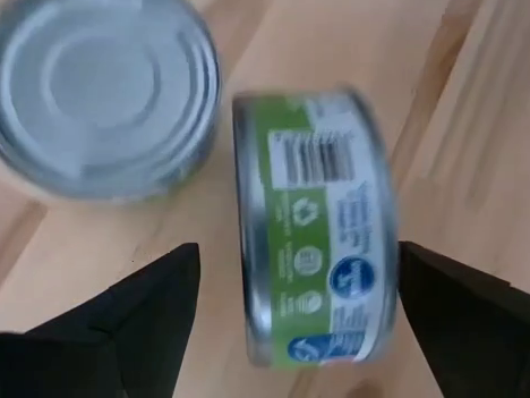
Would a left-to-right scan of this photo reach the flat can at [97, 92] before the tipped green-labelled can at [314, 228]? Yes.
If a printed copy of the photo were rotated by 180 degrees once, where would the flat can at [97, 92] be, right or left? Right.
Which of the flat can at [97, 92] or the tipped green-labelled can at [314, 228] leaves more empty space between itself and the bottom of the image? The flat can.
